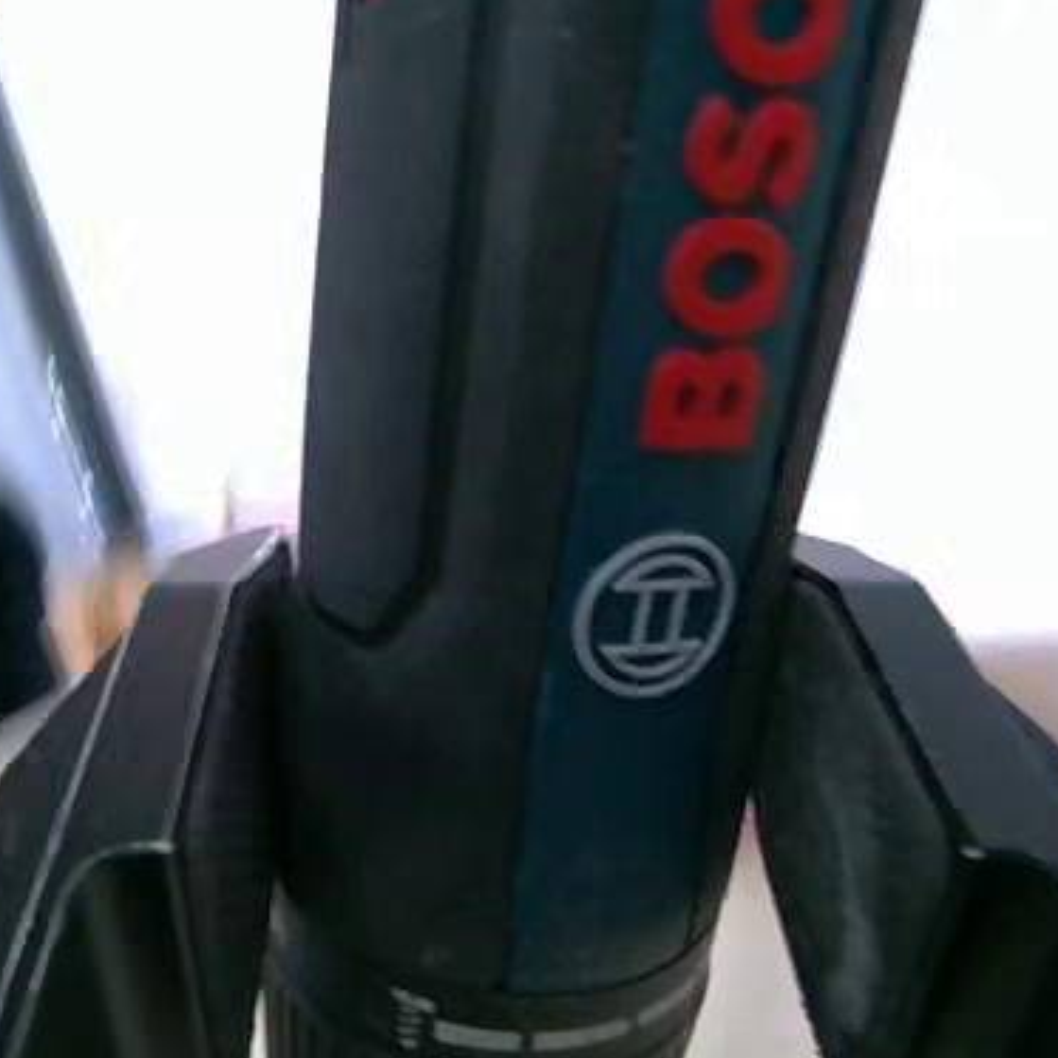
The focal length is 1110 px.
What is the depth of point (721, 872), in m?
0.081
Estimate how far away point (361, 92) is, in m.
0.064
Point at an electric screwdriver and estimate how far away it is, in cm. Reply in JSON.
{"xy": [616, 75], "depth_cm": 5.6}
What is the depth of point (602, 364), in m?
0.060
